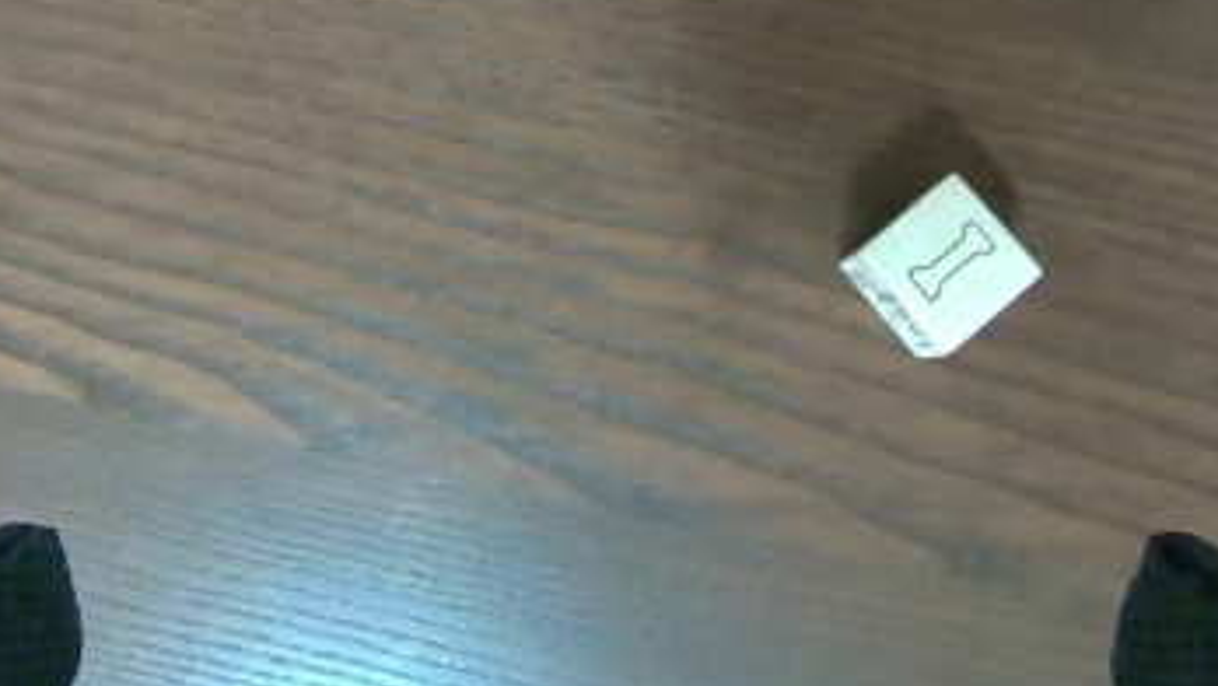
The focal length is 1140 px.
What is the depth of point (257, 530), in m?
0.284
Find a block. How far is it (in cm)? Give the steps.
Position in the image: (939, 271)
Opposite edges: (886, 317), (1000, 219)
Apparent span = √((1000 − 886)² + (317 − 219)²) = 150 px
Actual span ≈ 3.4 cm
Depth = focal length × actual span ÷ apparent span = 1140 × 3.4 ÷ 150 = 25.8 cm
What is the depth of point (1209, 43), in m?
0.293
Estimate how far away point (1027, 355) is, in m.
0.282
